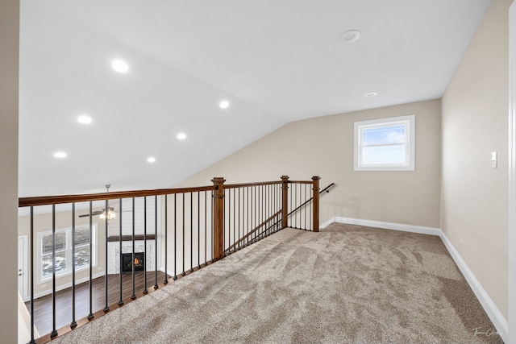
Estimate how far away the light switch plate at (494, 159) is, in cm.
166.7
